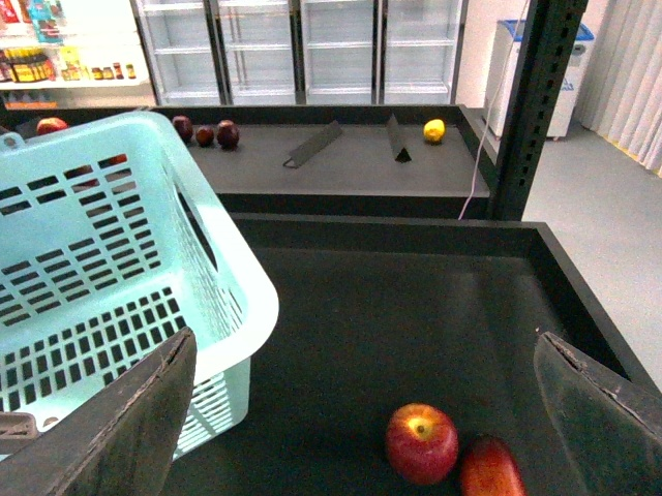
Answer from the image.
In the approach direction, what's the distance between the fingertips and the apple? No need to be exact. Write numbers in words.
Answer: twenty-one centimetres
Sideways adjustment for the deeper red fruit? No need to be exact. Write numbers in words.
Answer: sixteen centimetres to the right
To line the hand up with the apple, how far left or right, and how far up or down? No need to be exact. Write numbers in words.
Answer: nine centimetres to the right and thirty-three centimetres down
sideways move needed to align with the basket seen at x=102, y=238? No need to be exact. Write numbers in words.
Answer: twenty-four centimetres to the left
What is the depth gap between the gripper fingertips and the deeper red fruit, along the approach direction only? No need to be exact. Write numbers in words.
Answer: eighteen centimetres
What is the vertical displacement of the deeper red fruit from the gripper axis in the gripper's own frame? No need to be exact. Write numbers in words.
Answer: thirty-four centimetres down
